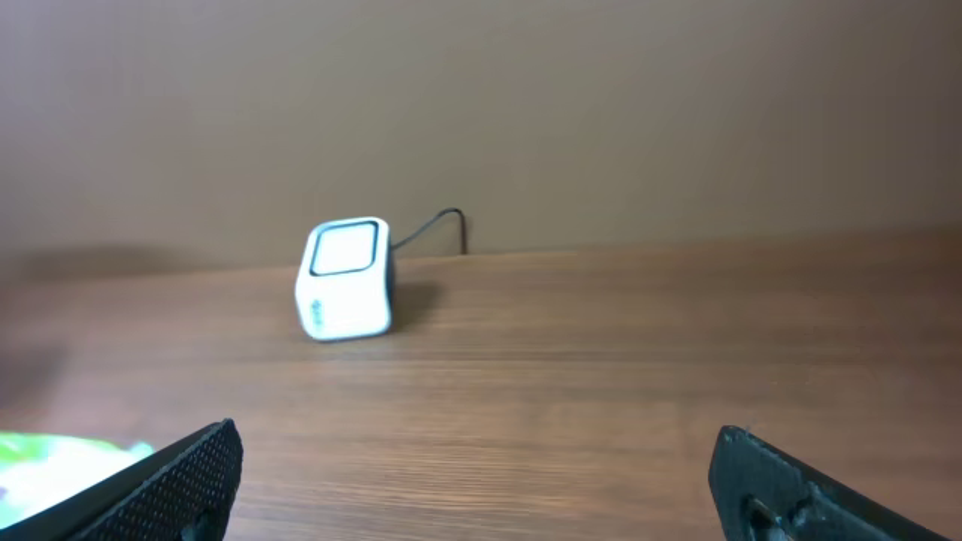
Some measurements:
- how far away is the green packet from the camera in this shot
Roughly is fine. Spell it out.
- thirty-three centimetres
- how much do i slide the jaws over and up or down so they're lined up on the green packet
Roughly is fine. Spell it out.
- left: twenty-nine centimetres, down: nineteen centimetres
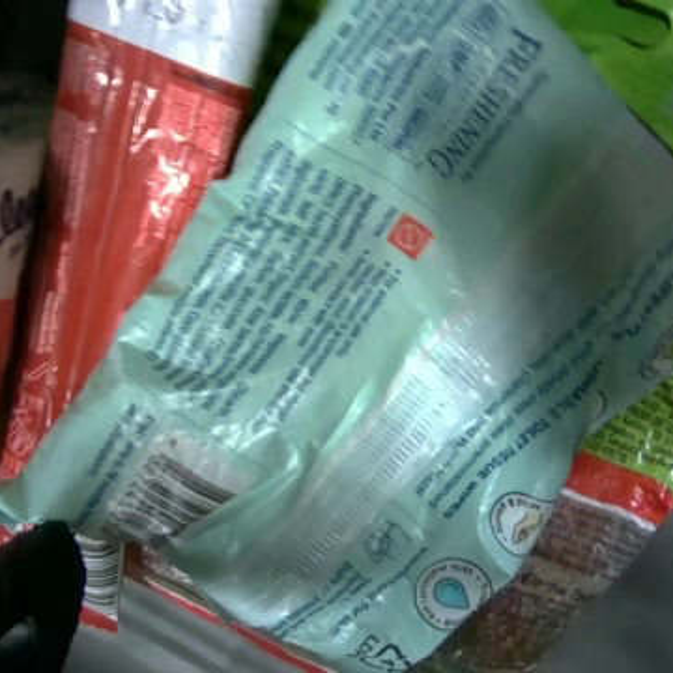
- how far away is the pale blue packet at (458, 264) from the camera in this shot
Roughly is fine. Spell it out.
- nine centimetres
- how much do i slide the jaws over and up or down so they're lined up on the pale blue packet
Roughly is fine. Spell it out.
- right: one centimetre, up: four centimetres
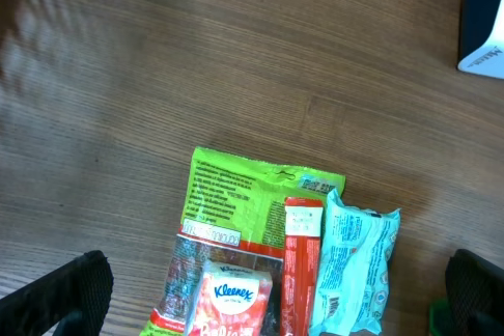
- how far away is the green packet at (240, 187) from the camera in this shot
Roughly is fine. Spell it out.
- twenty-nine centimetres
